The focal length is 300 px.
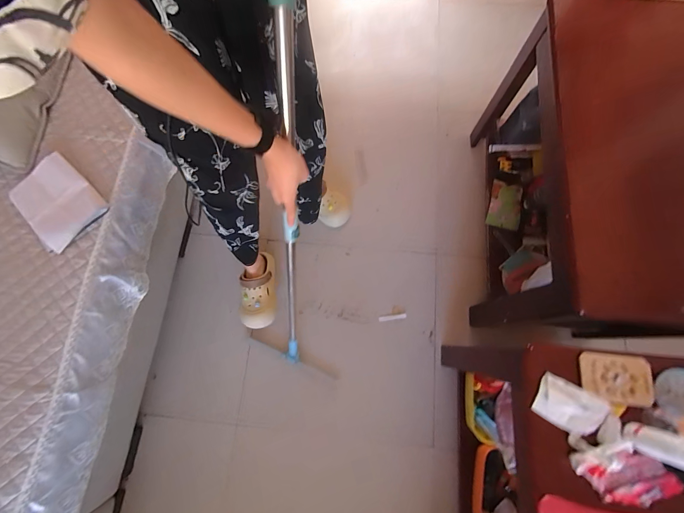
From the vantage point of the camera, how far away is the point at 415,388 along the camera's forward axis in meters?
0.933

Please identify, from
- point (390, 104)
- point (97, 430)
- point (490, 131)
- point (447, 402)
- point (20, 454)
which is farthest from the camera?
point (390, 104)

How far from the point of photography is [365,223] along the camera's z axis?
3.609 ft

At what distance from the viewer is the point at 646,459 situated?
0.438 m

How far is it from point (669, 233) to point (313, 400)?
1172mm

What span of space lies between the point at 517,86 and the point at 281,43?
854mm

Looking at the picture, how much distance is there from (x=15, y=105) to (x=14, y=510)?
837mm

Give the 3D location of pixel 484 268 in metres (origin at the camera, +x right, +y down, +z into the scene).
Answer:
(0.440, 0.038, 0.928)

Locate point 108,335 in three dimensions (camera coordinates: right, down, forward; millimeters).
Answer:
(-520, 176, 666)

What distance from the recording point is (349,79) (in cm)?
132.3

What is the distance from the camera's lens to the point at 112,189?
689 millimetres

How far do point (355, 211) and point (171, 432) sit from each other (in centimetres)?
95.0

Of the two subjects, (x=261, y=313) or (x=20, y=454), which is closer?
(x=20, y=454)

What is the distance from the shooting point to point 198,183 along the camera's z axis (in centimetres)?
58.4

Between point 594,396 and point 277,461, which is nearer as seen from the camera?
point 594,396

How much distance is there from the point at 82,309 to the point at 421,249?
94.2 centimetres

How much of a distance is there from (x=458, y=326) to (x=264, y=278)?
2.085ft

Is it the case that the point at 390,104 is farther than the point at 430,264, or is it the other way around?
the point at 390,104

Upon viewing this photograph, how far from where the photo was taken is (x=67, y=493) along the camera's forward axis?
1.958 ft

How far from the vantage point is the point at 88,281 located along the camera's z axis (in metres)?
0.639

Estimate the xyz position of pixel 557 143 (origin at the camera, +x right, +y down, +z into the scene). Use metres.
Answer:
(0.441, -0.231, 0.613)

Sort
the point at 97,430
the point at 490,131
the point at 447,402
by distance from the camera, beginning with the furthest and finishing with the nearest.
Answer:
the point at 490,131 → the point at 447,402 → the point at 97,430

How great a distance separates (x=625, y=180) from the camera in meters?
0.929
